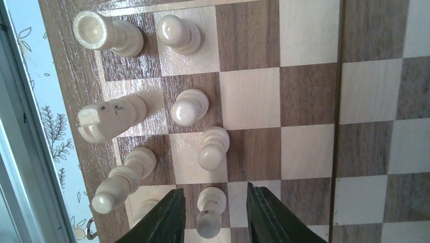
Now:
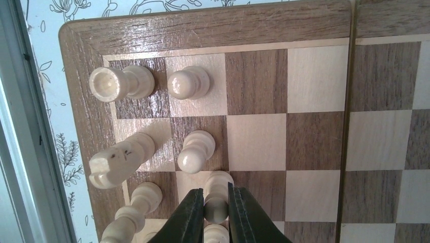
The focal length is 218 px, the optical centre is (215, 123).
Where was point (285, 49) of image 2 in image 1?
[277, 0]
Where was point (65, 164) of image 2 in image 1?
[53, 139]
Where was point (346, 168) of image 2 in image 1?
[339, 122]
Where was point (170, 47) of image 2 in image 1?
[158, 1]
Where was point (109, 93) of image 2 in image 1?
[95, 40]
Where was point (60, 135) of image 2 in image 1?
[46, 108]
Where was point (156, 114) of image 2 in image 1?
[147, 74]
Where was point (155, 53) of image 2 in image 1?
[143, 8]
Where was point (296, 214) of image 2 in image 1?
[292, 172]
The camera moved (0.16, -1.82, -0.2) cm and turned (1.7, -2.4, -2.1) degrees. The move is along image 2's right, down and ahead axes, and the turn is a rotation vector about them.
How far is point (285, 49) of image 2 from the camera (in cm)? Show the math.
Same point in image 1: (277, 0)
Lens distortion: small
Without the rotation = (277, 0) rotated by (-1.7, 2.4, 2.1) degrees = (290, 9)
Shift in y = 9 - 49 = -40 px
Pixels from centre = 9 - 123 = -114 px
Depth = (focal length · move down - pixels from centre · move ahead) / shift = (218 · (-1.82) - (-114) · (-0.2)) / (-40) = (-396.76 - 22.8) / (-40) = -419.56 / (-40) = 10.5 cm
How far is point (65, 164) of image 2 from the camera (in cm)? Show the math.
Same point in image 1: (53, 139)
Lens distortion: small
Without the rotation = (53, 139) rotated by (-1.7, 2.4, 2.1) degrees = (66, 139)
Shift in y = 139 - 164 = -25 px
Pixels from centre = 139 - 123 = 16 px
Depth = (focal length · move down - pixels from centre · move ahead) / shift = (218 · (-1.82) - 16 · (-0.2)) / (-25) = (-396.76 - (-3.2)) / (-25) = -393.56 / (-25) = 15.7 cm
